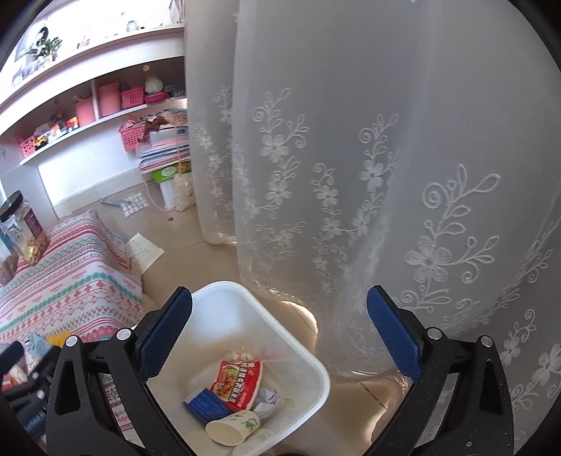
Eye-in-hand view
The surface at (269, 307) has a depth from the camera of 54.3 centimeters.
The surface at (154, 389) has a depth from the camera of 21.7 centimeters.
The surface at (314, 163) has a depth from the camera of 28.3 centimeters.
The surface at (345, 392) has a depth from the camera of 37.0 centimeters.
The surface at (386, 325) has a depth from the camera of 8.3 centimeters.
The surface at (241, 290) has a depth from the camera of 29.2 centimeters.
